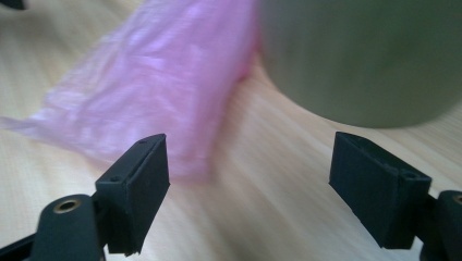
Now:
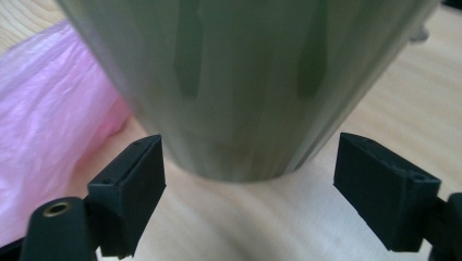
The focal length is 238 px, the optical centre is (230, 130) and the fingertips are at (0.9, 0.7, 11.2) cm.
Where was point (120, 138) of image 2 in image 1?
[246, 85]
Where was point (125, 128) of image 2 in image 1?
[250, 77]
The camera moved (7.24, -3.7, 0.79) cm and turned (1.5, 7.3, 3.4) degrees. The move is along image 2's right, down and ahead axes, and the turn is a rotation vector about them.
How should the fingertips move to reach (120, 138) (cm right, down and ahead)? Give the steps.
In image 1: (246, 85)
Lens distortion: small
Without the rotation = (246, 85) rotated by (-1.5, -7.3, -3.4) degrees = (213, 91)
Disparity in x = 213 - 120 = 93 px
Pixels from centre = 213 - 230 = -17 px
Depth = (focal length × move right - pixels from centre × move ahead) / disparity = (238 × 7.24 - (-17) × 0.79) / 93 = (1723.12 - (-13.43)) / 93 = 1736.55 / 93 = 18.7 cm
Right of the camera = (x - centre x) × depth / focal length = (120 - 230) × 18.7 / 238 = -8.6 cm
Down from the camera = (y - centre y) × depth / focal length = (138 - 130) × 18.7 / 238 = 0.6 cm
Offset = (right, down, depth) - fingertips = (-8.6, 0.6, 18.7) - (0.9, 0.7, 11.2) = (-9.5, -0.1, 7.5) cm
Would the fingertips close on that exact spot? no
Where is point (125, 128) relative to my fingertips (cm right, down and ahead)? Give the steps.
In image 1: (250, 77)
Lens distortion: small
Without the rotation = (250, 77) rotated by (-1.5, -7.3, -3.4) degrees = (217, 83)
Disparity in x = 217 - 125 = 92 px
Pixels from centre = 217 - 230 = -13 px
Depth = (focal length × move right - pixels from centre × move ahead) / disparity = (238 × 7.24 - (-13) × 0.79) / 92 = (1723.12 - (-10.27)) / 92 = 1733.39 / 92 = 18.8 cm
Right of the camera = (x - centre x) × depth / focal length = (125 - 230) × 18.8 / 238 = -8.3 cm
Down from the camera = (y - centre y) × depth / focal length = (128 - 130) × 18.8 / 238 = -0.2 cm
Offset = (right, down, depth) - fingertips = (-8.3, -0.2, 18.8) - (0.9, 0.7, 11.2) = (-9.2, -0.9, 7.6) cm
Would the fingertips close on that exact spot? no
